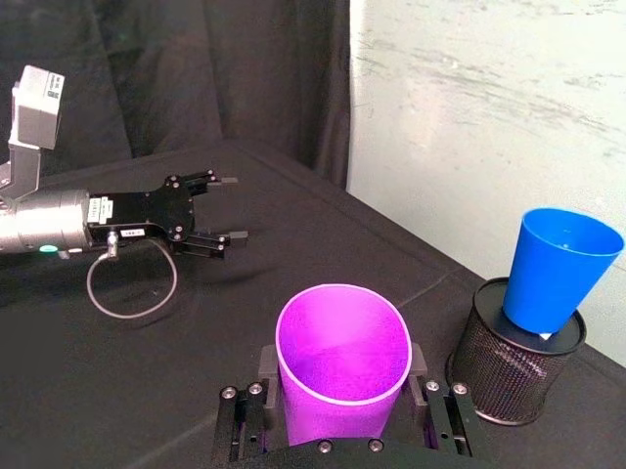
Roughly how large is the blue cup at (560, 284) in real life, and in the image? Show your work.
Real size ≈ 9.2 cm
Edge pixels: (550, 332), (577, 213)
Size in the image = sqrt((577 - 550)^2 + (332 - 213)^2) = 122 px
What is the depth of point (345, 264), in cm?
51.2
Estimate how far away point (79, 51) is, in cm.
63.8
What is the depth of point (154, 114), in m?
0.762
